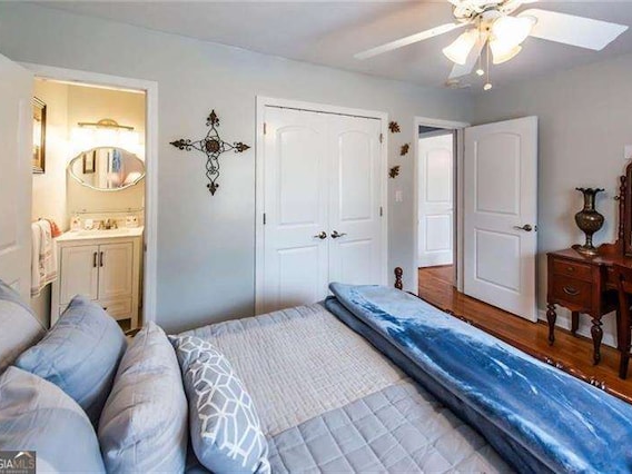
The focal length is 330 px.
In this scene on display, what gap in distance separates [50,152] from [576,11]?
13.4ft

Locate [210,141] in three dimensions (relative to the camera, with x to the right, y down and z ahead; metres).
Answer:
(-0.80, -0.73, 2.56)

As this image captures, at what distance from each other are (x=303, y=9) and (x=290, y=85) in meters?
0.84

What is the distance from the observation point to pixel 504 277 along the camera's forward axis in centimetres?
339

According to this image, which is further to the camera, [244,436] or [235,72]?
[235,72]

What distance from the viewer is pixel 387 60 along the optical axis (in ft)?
9.04

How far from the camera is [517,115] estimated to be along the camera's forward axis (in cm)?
334

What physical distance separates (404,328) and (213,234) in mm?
1748

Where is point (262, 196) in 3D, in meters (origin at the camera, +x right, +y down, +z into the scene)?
(-0.44, -0.34, 2.76)

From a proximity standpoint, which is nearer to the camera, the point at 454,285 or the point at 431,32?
the point at 431,32

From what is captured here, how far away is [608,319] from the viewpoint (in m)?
2.73

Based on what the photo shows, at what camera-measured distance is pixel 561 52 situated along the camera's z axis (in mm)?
2563

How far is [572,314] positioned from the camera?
2.94 metres

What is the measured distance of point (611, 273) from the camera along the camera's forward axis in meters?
2.34

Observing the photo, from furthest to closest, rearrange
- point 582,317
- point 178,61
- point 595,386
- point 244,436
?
point 582,317 > point 178,61 > point 595,386 > point 244,436

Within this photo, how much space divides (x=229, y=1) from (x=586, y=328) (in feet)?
12.3

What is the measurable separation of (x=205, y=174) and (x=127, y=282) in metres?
1.48

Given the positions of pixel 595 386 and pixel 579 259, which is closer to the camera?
pixel 595 386

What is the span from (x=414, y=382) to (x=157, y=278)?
1967mm

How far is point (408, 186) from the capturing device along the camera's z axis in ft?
11.1

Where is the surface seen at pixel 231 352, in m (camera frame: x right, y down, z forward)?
(-0.37, 0.51, 1.47)

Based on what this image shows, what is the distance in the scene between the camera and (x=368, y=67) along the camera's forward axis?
291 cm

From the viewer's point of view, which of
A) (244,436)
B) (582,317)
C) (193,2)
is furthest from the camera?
(582,317)
